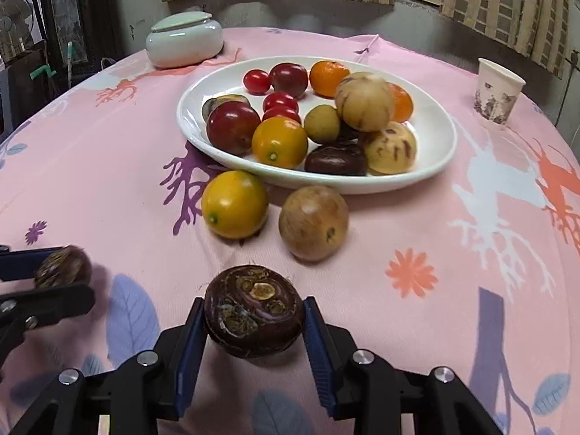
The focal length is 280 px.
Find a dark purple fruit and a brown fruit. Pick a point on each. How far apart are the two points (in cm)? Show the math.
Dark purple fruit: pixel (254, 310), depth ≈ 10.3 cm
Brown fruit: pixel (314, 215), depth ≈ 13.8 cm
Offset across the image ≈ 4.8 cm
Depth offset = 13.8 − 10.3 = 3.5 cm
Straight-line distance = √(offset across the image² + depth offset²) = √(4.8² + 3.5²) = 5.9 cm
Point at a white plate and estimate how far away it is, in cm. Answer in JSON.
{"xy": [435, 131], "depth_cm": 20.8}
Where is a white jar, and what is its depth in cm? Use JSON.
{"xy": [186, 37], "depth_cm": 35.3}
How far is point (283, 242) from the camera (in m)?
0.166
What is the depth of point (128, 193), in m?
0.205
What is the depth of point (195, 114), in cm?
22.9
